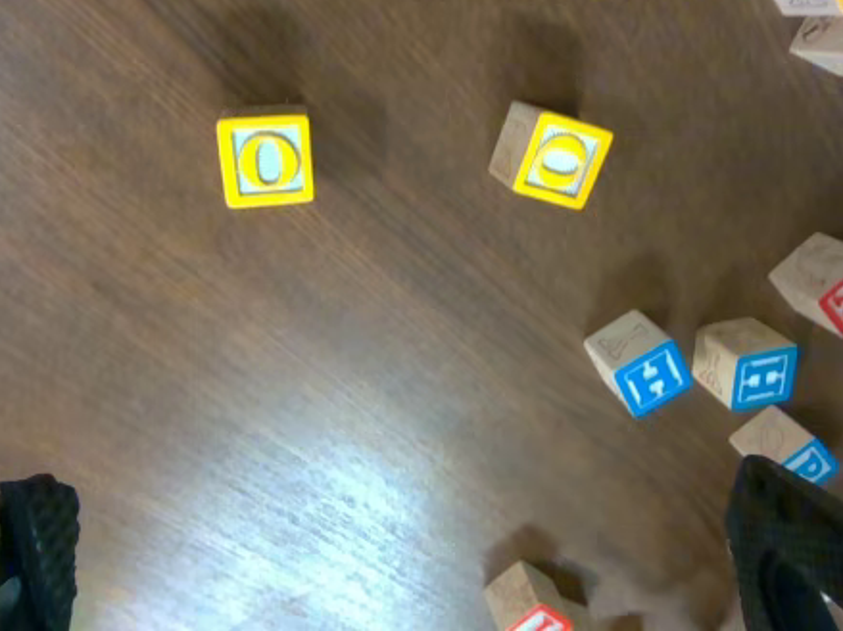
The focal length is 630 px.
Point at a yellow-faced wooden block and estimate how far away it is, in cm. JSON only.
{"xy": [260, 133], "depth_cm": 20.7}
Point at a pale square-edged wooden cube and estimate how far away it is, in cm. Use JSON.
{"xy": [747, 355], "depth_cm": 27.7}
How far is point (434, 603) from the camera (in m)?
0.353
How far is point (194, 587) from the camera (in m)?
0.322
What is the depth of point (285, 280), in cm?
26.2
